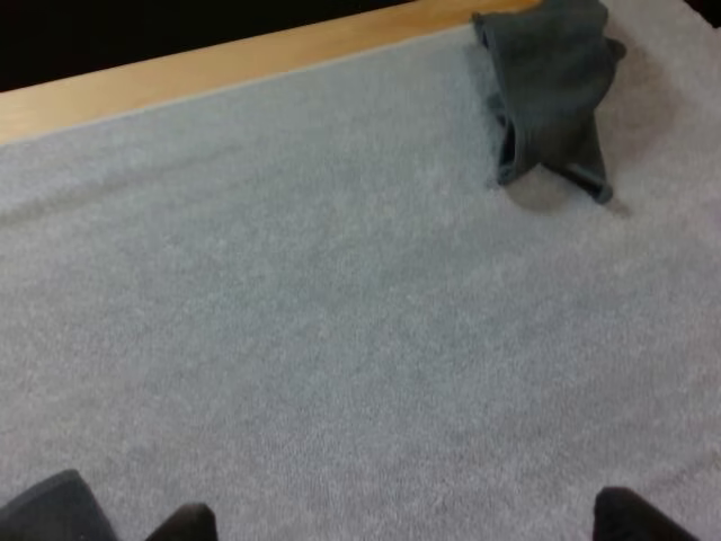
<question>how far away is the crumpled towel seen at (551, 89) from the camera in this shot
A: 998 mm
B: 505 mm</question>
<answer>B</answer>
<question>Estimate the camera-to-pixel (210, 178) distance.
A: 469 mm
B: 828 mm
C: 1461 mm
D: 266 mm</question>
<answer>A</answer>
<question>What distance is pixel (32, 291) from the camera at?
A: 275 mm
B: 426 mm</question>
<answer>B</answer>
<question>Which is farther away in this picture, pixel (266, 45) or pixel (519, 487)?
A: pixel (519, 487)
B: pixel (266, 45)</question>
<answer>B</answer>
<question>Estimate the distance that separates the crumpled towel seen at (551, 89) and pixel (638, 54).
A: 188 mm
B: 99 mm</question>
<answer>B</answer>
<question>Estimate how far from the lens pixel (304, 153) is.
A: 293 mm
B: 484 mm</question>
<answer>B</answer>
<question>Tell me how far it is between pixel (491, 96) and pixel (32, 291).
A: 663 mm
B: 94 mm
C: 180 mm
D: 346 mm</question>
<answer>D</answer>
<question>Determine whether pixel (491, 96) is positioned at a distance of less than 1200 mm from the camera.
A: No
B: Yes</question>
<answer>B</answer>
